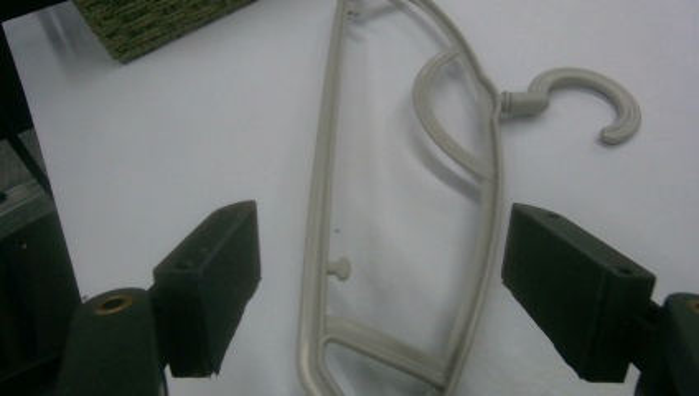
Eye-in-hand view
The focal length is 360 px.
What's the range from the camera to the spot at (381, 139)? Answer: Around 22.8 cm.
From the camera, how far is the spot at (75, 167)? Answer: Close to 24.9 cm.
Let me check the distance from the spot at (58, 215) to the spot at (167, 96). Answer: Roughly 11.5 cm in a straight line.
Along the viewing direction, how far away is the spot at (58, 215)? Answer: Roughly 22.8 cm from the viewpoint.
